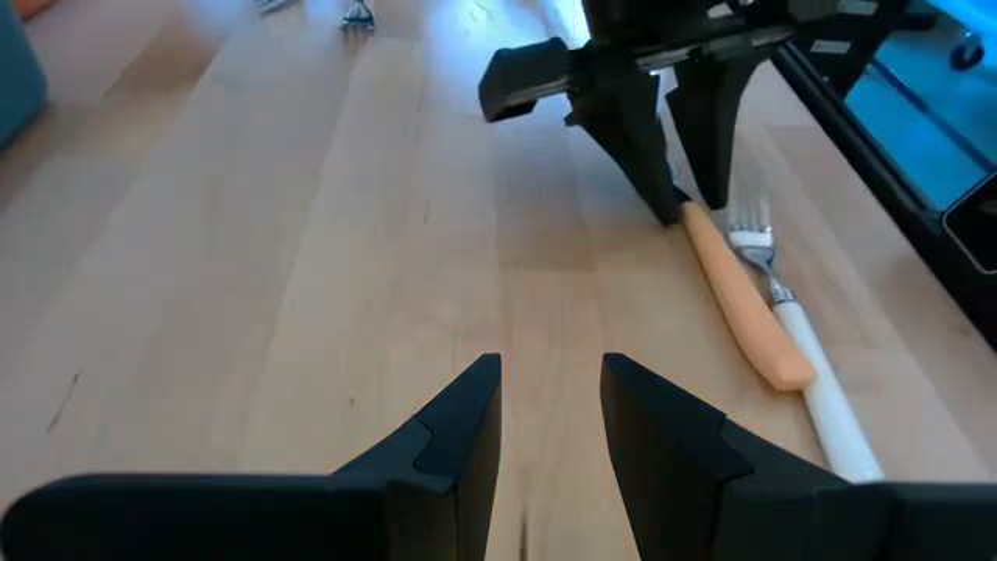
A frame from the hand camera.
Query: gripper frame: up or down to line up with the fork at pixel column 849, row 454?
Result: To aim directly at the fork at pixel column 849, row 454, the end effector must shift, in its own frame, down.
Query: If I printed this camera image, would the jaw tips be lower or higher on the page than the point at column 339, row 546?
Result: The jaw tips are higher in the camera image.
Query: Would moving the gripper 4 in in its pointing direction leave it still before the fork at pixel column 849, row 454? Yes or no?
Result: No.
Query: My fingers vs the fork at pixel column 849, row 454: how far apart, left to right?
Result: Measured sideways from the fingers, the position of the fork at pixel column 849, row 454 is 12.2 cm to the right.
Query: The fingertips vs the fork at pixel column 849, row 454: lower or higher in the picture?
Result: In the picture, the fingertips appear higher than the fork at pixel column 849, row 454.
